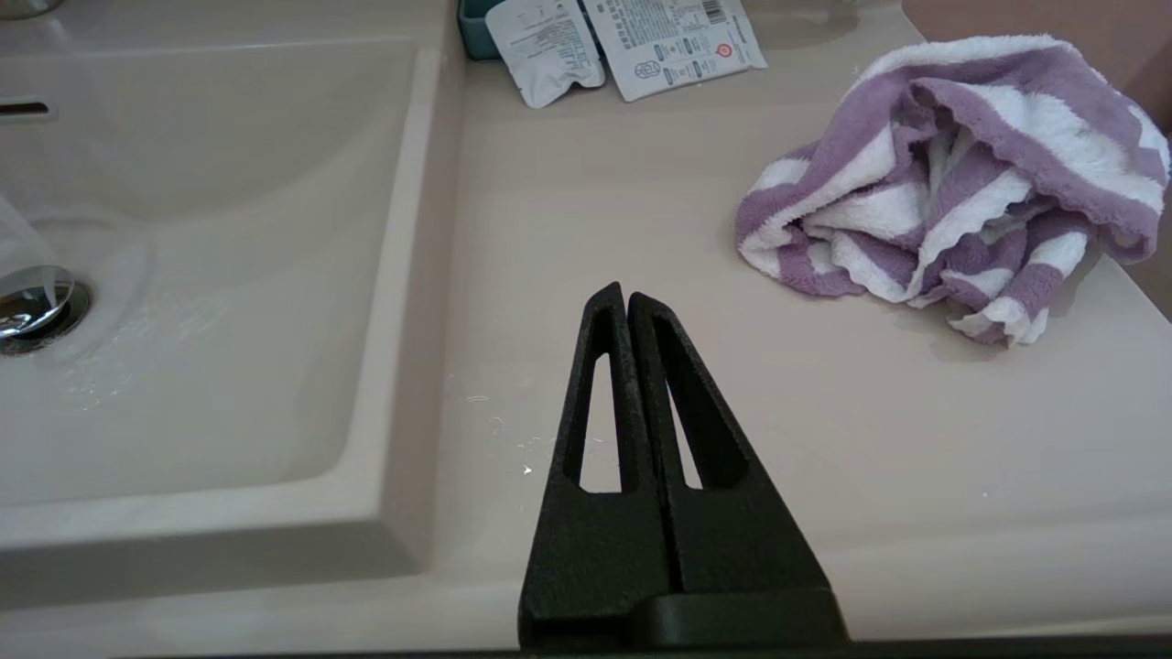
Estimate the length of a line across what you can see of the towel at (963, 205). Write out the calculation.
Actual span ~ 13.3 cm
Endpoints: (849, 89), (1053, 296)
Apparent span = sqrt((1053 - 849)**2 + (296 - 89)**2) = 291 px
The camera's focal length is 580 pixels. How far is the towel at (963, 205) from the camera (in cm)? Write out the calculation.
Distance from the camera = focal length * actual span / apparent span = 580 * 13.3 / 291 = 26.5 cm
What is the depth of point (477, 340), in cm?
29.3
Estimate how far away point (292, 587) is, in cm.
22.9
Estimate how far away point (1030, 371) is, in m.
0.271
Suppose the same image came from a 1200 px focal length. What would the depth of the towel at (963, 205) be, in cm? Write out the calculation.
Distance from the camera = focal length * actual span / apparent span = 1200 * 13.3 / 291 = 54.8 cm
